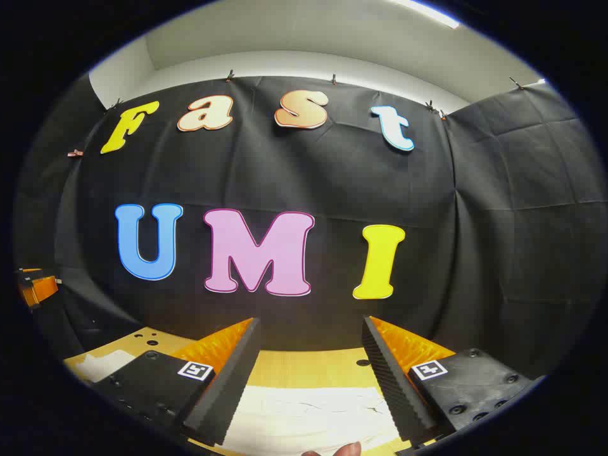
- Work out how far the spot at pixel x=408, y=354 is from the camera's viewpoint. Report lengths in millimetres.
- 75 millimetres.
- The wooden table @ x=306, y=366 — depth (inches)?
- 22.7 inches.
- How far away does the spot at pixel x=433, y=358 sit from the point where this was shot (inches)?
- 2.5 inches.
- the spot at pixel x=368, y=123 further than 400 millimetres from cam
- Yes.
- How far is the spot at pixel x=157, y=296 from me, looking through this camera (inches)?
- 24.2 inches.
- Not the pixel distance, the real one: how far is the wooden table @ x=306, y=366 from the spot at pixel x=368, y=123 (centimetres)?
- 106.5 centimetres.
